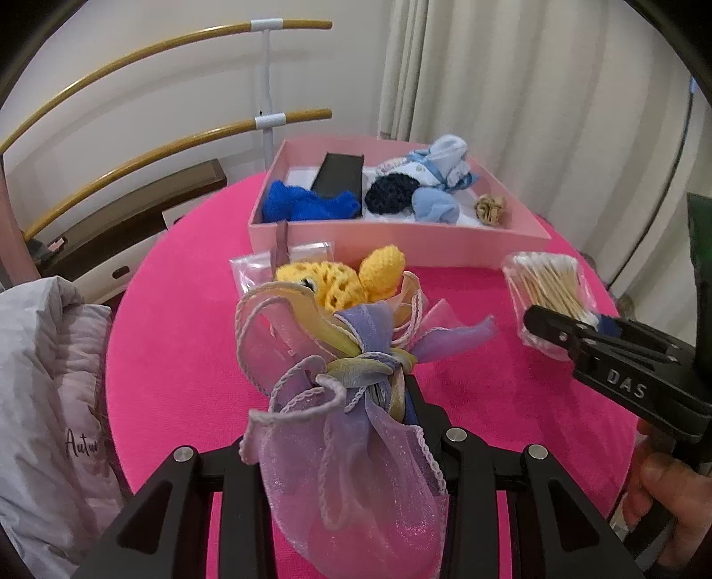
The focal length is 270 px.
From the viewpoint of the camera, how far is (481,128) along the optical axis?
2.958 feet

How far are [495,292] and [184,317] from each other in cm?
29.3

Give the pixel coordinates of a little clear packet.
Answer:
(253, 271)

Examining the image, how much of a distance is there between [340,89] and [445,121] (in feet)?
1.942

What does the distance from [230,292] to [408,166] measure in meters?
0.284

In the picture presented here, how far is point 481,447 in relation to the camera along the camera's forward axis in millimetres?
63

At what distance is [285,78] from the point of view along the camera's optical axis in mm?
1016

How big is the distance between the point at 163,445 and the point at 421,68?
5.010ft

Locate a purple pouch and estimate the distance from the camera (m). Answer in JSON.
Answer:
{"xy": [356, 468], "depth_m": 0.067}

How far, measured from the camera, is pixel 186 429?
5.86 inches

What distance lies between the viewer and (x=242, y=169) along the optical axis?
4.178ft

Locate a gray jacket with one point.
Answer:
[45,401]

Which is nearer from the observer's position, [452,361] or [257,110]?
[452,361]

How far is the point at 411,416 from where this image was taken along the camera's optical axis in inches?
3.29

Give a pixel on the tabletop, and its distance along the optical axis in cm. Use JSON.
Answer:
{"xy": [178, 356], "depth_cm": 18.7}

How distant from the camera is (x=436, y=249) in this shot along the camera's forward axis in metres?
0.251

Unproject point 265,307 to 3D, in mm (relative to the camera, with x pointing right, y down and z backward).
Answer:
(-28, 4, -94)

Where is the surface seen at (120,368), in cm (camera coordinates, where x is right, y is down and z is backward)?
(-19.3, 6.1, -17.3)

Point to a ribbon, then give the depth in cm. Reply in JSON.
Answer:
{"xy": [370, 370], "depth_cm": 9.2}

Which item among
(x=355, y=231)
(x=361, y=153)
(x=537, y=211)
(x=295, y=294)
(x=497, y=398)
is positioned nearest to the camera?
(x=295, y=294)

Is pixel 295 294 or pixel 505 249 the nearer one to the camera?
pixel 295 294

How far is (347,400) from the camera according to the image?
0.084m
